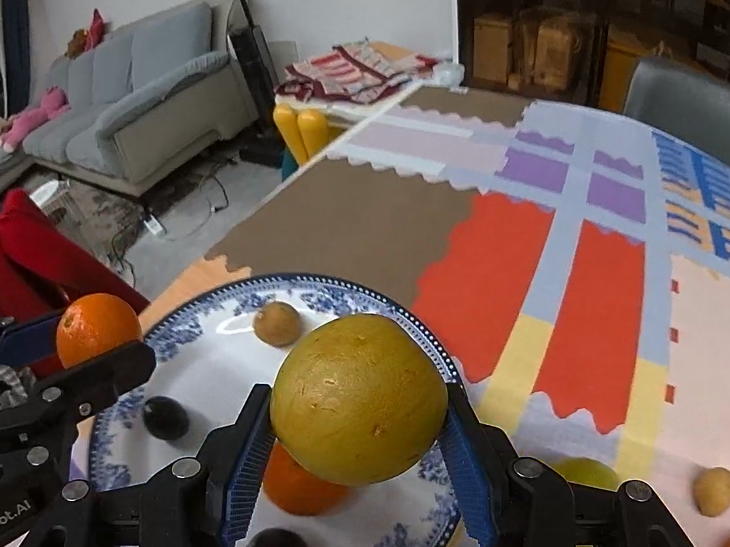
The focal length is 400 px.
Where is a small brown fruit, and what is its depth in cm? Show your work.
Pixel: (277, 323)
Opposite edges: (262, 341), (294, 309)
Size in the image = √((294 - 262)² + (341 - 309)²) = 45 px
Actual size ≈ 2.7 cm
Depth = focal length × actual size / size in the image = 400 × 2.7 / 45 = 24.0 cm
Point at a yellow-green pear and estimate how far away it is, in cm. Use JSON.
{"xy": [360, 400], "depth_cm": 9.0}
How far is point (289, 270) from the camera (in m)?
0.285
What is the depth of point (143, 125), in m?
1.394
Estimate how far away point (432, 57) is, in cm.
124.2
